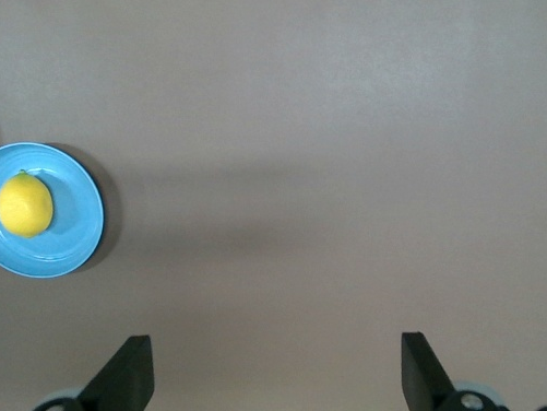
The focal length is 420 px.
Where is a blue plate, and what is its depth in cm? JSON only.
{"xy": [57, 251], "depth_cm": 62.1}
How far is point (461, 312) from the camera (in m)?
0.638
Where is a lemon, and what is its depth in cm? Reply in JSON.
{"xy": [25, 206], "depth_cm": 56.1}
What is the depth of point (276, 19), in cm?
57.1
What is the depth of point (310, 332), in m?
0.649
